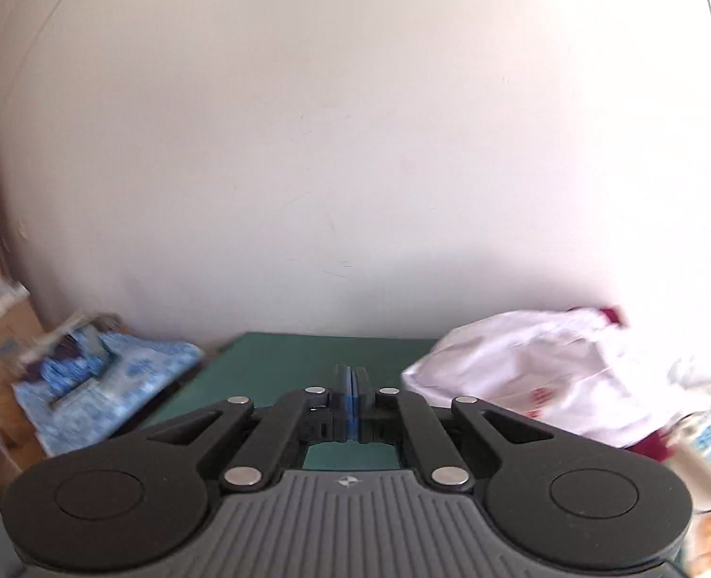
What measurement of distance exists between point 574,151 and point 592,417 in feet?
1.202

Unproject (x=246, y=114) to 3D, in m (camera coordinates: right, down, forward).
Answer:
(-0.194, -0.309, 0.554)

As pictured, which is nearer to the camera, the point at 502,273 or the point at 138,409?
the point at 502,273

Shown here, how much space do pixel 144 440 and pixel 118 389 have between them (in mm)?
790

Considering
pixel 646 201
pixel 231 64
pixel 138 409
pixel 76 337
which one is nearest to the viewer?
pixel 646 201

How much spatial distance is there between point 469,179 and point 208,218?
50.6 cm

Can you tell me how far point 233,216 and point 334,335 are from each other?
1.007 ft

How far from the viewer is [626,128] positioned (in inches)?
14.39

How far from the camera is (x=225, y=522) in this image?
1.64 inches

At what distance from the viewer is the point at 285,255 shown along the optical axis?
65.1 centimetres

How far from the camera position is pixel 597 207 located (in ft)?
1.424

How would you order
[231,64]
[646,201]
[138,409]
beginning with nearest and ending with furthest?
1. [646,201]
2. [231,64]
3. [138,409]

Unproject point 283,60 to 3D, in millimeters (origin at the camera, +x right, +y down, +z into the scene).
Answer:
(-120, -379, 489)

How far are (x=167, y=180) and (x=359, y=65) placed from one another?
1.562 ft

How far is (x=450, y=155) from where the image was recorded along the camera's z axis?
0.486 m

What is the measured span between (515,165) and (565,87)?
0.488 feet

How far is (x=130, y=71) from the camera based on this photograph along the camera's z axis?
22.48 inches

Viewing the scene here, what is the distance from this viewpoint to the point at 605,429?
26.9cm

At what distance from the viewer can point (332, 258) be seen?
2.043ft

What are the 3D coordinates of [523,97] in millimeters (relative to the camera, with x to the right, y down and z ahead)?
(240, -272, 409)

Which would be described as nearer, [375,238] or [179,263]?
[375,238]

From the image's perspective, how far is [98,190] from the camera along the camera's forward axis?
0.762 m

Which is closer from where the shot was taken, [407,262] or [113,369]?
[407,262]
